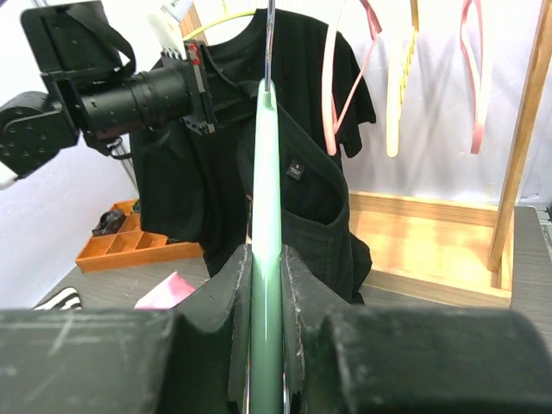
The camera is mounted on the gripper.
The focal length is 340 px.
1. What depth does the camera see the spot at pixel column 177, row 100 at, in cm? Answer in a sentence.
Relative to the camera, the spot at pixel column 177, row 100 sits at a depth of 36.6 centimetres.
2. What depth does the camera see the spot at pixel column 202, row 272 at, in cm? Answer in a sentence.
Relative to the camera, the spot at pixel column 202, row 272 sits at a depth of 80.3 centimetres.
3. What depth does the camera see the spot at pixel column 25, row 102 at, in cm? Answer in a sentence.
Relative to the camera, the spot at pixel column 25, row 102 sits at a depth of 31.3 centimetres.
